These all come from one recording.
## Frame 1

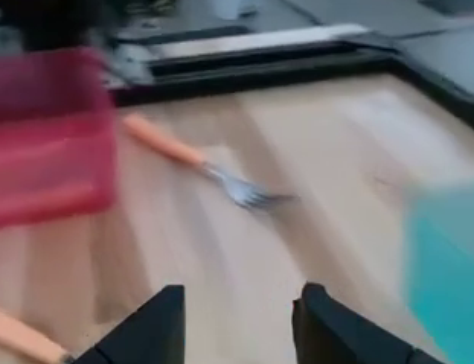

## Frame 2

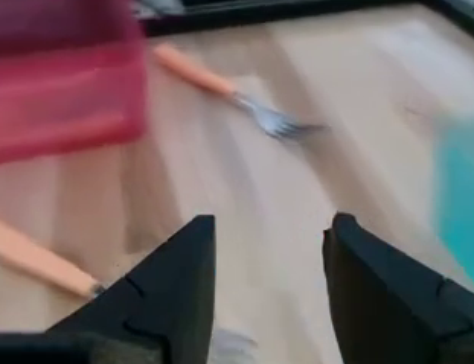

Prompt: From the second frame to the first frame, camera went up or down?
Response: Up.

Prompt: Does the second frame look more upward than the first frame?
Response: No.

